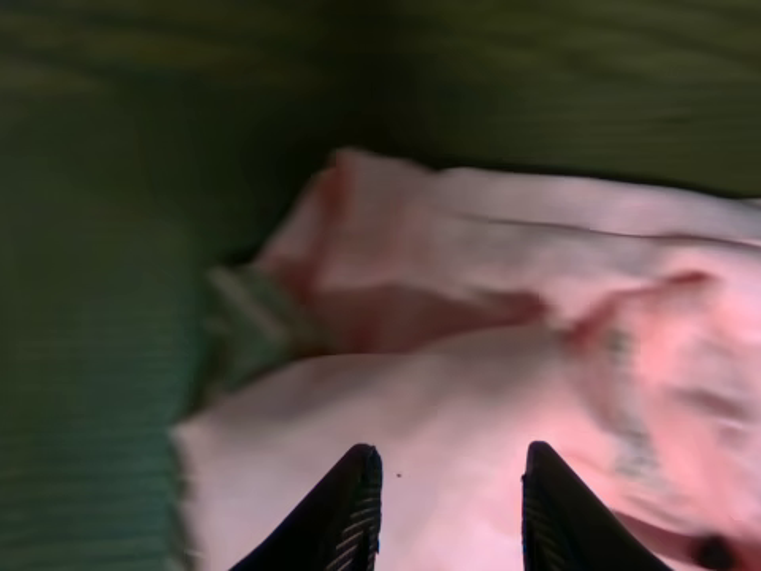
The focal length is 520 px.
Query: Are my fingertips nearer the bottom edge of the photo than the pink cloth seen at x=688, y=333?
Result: Yes.
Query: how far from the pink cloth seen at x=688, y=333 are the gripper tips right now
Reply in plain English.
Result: The distance separating the pink cloth seen at x=688, y=333 from the fingertips is 0.151 meters.
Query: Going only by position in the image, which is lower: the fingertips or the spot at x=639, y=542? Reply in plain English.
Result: The spot at x=639, y=542 is lower in the image.
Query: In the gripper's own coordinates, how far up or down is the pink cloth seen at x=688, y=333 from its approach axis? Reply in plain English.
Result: The gripper's vertical error to the pink cloth seen at x=688, y=333, expressed in its own frame, is 0.036 meters down.
